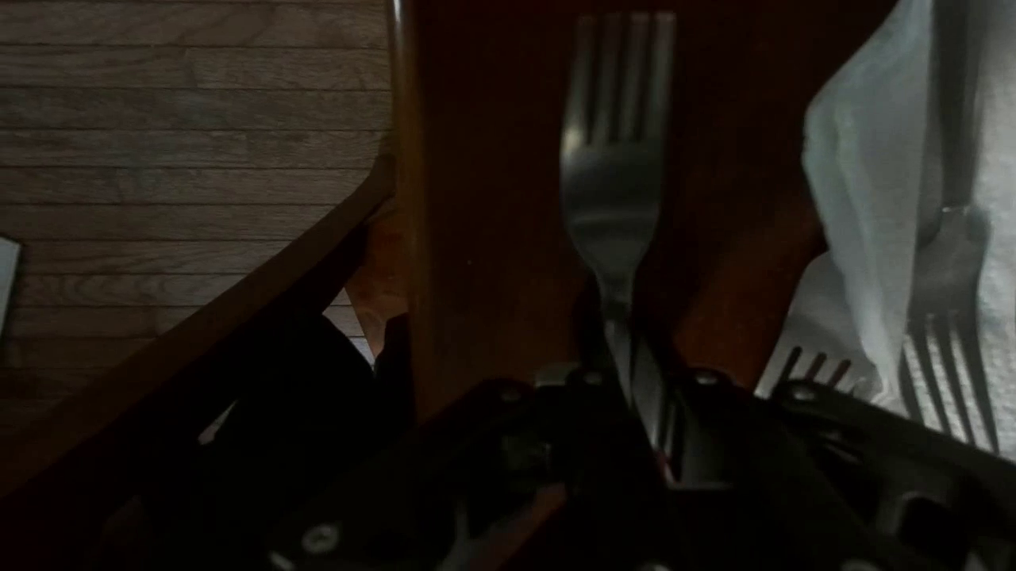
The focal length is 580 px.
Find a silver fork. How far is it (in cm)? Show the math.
Location: (619, 92)
Opposite edges: (566, 227), (654, 230)
Size in pixels = sqrt((654 - 566)^2 + (230 - 227)^2) = 88 px
True size: about 2.3 cm
Depth = focal length * true size / size in pixels = 580 * 2.3 / 88 = 15.2 cm
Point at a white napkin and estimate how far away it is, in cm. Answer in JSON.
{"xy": [869, 132], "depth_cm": 13.3}
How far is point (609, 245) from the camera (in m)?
0.157
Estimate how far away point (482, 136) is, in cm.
15.3
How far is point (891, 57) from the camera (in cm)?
13.2
